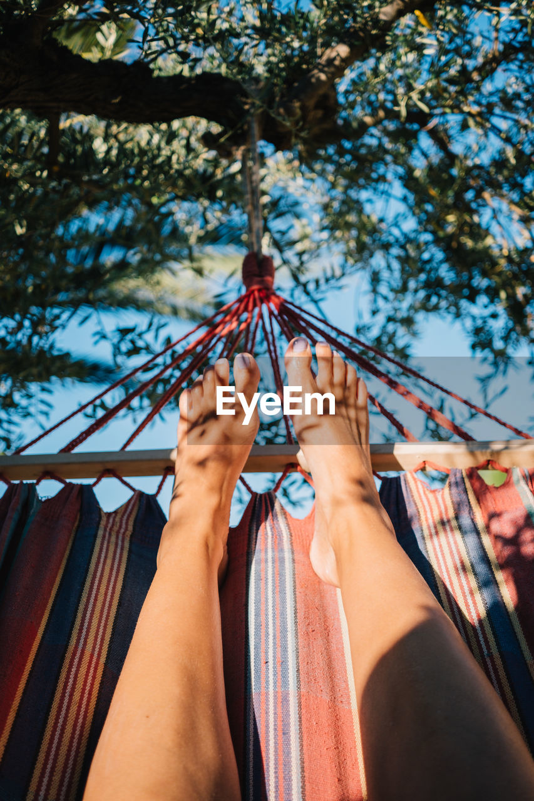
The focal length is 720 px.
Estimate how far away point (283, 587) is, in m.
0.750
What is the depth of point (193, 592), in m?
0.665
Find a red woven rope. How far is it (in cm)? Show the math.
Position in the image: (411, 372)
Edge pixels: (284, 300), (531, 437)
Size in the image = sqrt((531 - 284)^2 + (437 - 300)^2) = 282 px
Actual size ≈ 36.0 cm
Distance from the camera = focal length * actual size / size in the image = 720 * 36.0 / 282 = 91.9 cm
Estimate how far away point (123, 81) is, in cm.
99.9
